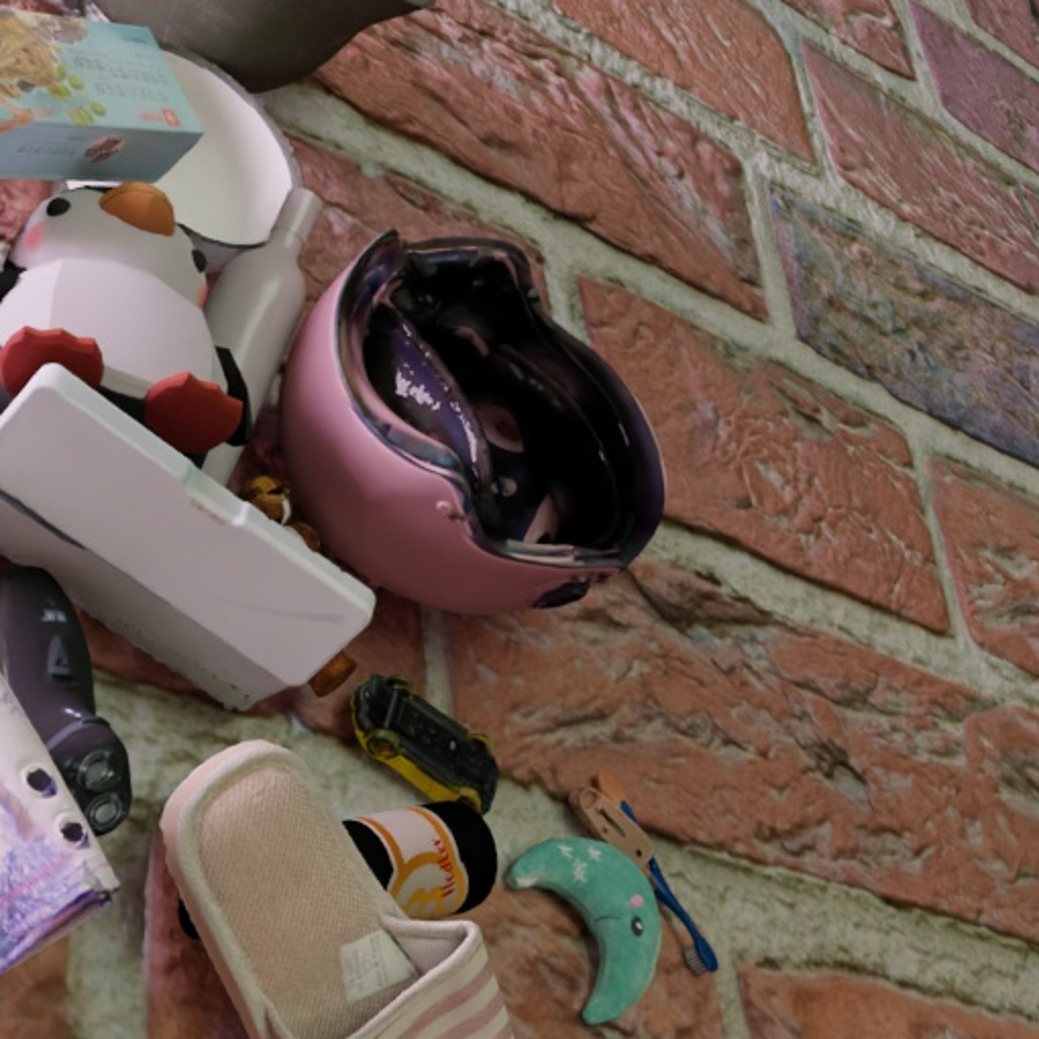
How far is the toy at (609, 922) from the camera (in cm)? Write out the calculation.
Opposite edges: (538, 842), (633, 1006)
Actual size ≈ 10.8 cm
Apparent size = √((633 − 538)² + (1006 − 842)²) = 190 px
Focal length ≈ 1870 px
Distance from the camera = focal length × actual size ÷ apparent size = 1870 × 10.8 ÷ 190 = 106.3 cm
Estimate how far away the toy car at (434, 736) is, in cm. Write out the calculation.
Opposite edges: (353, 694), (495, 797)
Actual size ≈ 9.8 cm
Apparent size = √((495 − 353)² + (797 − 694)²) = 175 px
Distance from the camera = focal length × actual size ÷ apparent size = 1870 × 9.8 ÷ 175 = 104.7 cm
